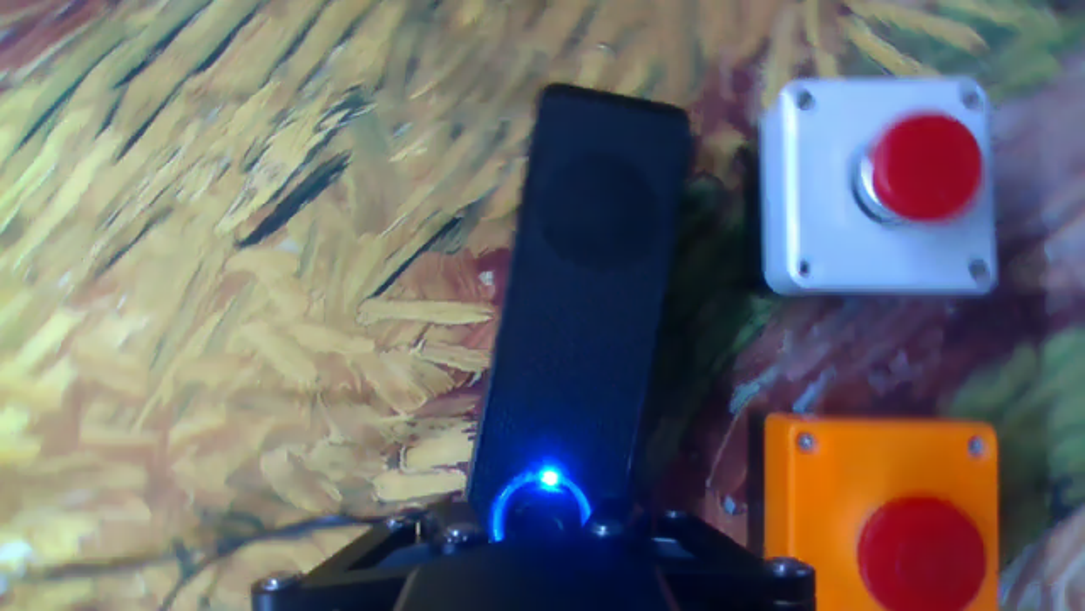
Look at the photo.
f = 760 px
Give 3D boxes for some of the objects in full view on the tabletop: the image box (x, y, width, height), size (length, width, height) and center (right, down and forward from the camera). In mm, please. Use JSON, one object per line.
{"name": "white box red button", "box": [760, 78, 239, 217], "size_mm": [74, 73, 92], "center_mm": [118, -40, 281]}

